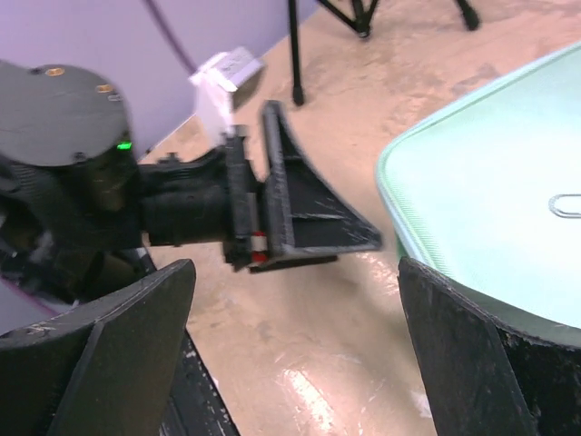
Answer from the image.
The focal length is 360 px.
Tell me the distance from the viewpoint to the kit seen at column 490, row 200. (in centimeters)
23.4
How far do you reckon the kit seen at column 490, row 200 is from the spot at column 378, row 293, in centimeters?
13.7
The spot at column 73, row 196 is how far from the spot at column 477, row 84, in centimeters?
42.3
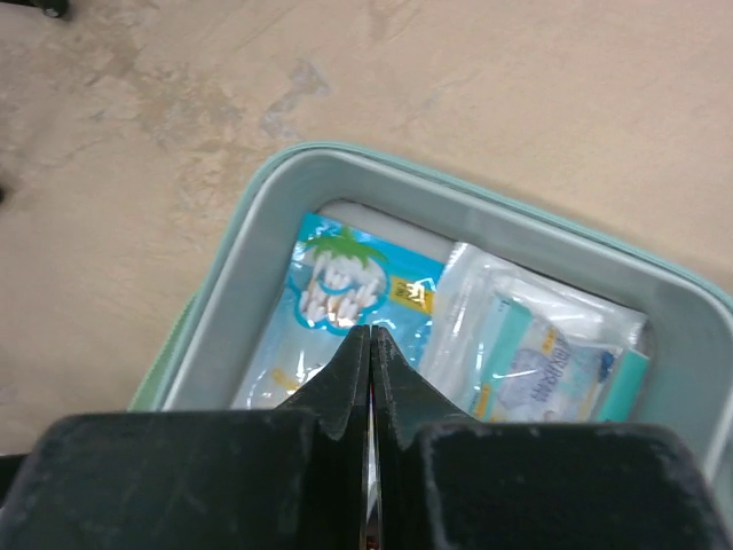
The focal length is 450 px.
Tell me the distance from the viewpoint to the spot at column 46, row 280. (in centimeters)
30.9
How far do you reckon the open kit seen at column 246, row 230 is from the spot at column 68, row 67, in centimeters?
24.4
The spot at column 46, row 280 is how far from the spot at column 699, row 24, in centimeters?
45.1
